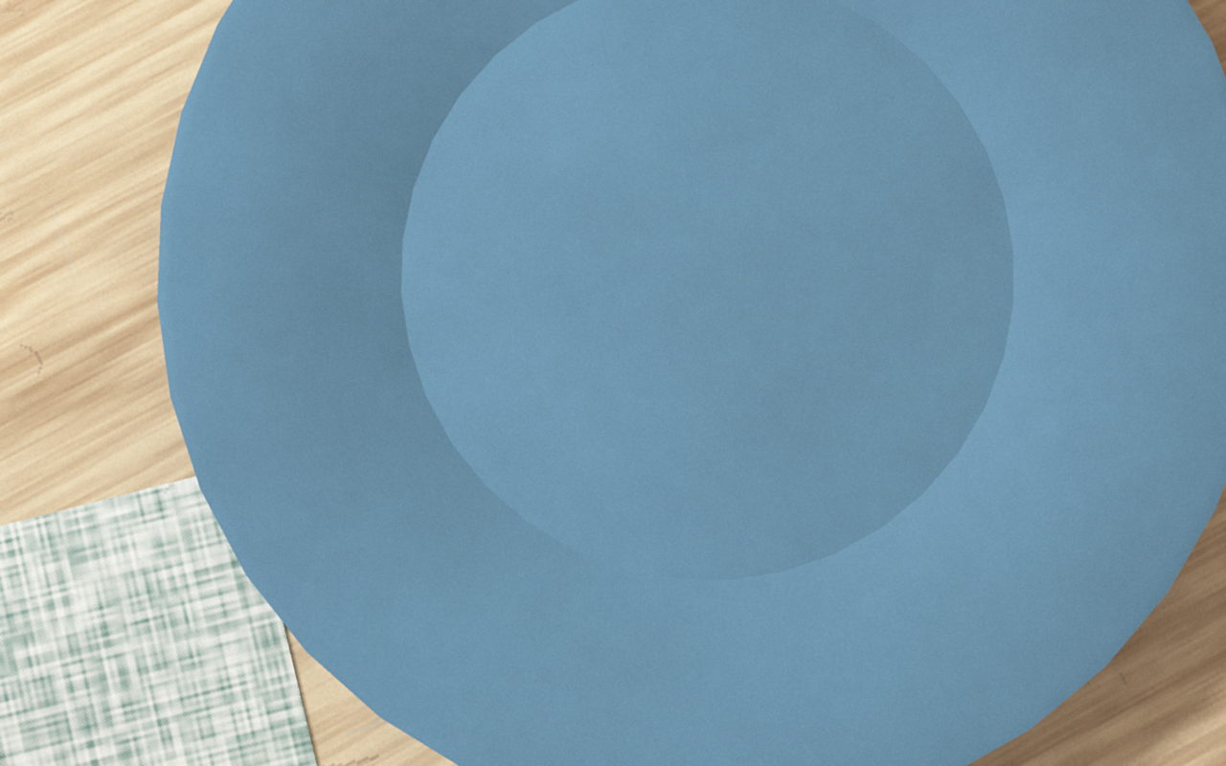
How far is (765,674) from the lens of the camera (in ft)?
1.068

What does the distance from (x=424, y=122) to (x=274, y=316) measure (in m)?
0.055

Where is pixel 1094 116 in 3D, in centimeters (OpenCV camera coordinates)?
(10.6, -5.9, 33.3)

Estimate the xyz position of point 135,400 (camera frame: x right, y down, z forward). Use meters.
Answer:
(-0.108, 0.004, 0.341)

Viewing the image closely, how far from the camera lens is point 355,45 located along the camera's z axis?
334 mm

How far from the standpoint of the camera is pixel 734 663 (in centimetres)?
32.6

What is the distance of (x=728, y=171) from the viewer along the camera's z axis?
0.340 metres

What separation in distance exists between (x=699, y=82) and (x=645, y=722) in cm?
14.2

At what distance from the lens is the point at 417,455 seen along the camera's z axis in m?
0.333

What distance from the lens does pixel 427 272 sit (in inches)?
13.31

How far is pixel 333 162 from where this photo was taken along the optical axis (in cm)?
33.4

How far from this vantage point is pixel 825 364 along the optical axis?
0.337 metres

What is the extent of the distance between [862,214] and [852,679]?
0.337ft

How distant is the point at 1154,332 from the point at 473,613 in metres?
0.160

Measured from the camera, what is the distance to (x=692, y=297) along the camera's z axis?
0.338 m

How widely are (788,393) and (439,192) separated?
90 mm

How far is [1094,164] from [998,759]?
0.134 metres

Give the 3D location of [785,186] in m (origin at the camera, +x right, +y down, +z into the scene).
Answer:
(0.039, -0.044, 0.339)
